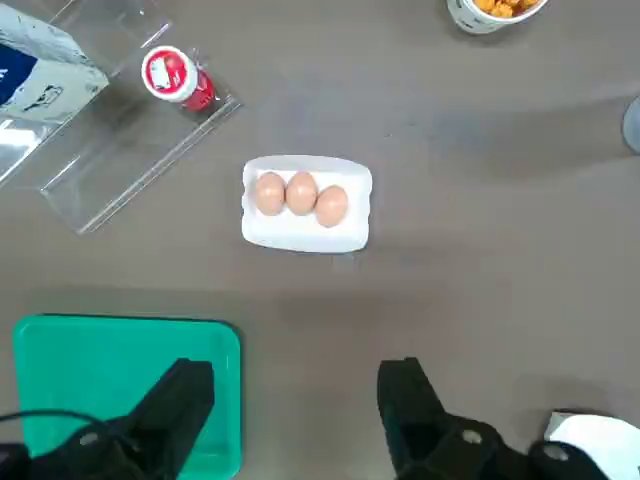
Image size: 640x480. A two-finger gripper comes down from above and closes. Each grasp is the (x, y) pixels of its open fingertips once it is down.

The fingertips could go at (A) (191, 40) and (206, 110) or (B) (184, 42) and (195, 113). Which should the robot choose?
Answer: B

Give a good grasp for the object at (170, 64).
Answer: [[163, 108], [193, 50]]

